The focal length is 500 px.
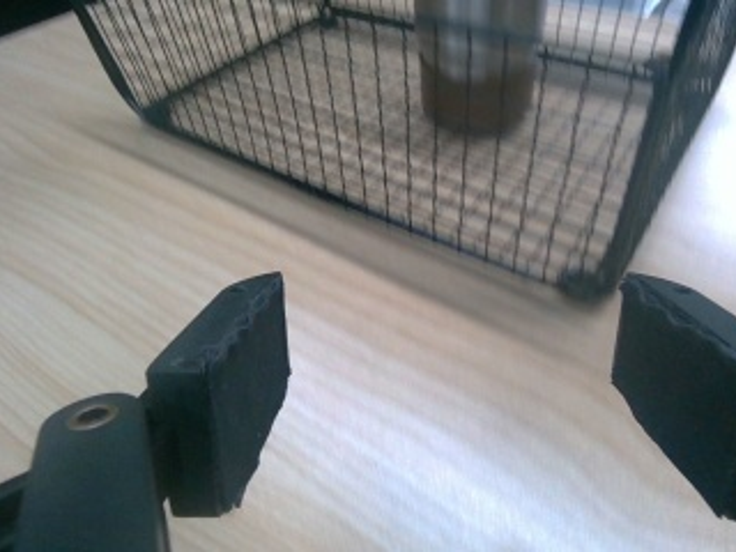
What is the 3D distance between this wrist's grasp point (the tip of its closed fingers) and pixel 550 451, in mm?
89

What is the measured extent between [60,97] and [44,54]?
0.338ft

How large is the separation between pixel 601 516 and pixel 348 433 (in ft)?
0.288

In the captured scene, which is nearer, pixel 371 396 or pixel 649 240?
pixel 371 396

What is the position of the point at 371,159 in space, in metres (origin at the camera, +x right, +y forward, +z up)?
(0.003, 0.294, 0.068)

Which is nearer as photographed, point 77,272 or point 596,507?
point 596,507

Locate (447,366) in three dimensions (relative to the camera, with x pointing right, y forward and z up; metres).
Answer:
(0.031, 0.194, -0.036)

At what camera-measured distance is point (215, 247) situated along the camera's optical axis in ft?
0.847

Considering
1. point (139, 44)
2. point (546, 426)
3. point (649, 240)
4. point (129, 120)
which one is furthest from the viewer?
point (139, 44)

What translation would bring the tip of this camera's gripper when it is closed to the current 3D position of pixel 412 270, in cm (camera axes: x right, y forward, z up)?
(0.3, 12.0, 0.9)

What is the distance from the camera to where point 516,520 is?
6.04 inches

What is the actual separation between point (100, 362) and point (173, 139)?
173mm

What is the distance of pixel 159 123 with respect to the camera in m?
0.343

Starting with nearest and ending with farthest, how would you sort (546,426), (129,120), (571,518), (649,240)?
(571,518) < (546,426) < (649,240) < (129,120)

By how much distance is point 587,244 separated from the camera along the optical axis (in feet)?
0.716

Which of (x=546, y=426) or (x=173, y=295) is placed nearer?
(x=546, y=426)

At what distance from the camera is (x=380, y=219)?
0.256 metres

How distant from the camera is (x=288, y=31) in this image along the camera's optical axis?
1.431 feet

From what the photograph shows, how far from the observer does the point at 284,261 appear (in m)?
0.246

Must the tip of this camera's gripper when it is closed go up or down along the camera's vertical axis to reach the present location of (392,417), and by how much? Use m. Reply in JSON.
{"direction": "down", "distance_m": 0.045}

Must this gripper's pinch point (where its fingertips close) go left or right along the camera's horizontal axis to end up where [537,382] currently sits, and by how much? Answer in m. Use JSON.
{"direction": "right", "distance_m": 0.046}

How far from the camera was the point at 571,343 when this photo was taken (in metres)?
0.194

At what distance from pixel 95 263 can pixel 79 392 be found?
0.253 ft

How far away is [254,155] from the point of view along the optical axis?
310 millimetres

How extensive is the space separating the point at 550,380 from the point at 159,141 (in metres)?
0.283

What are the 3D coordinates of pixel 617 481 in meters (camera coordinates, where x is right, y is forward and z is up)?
(0.082, 0.157, -0.068)

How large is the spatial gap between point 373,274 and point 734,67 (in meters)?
0.301
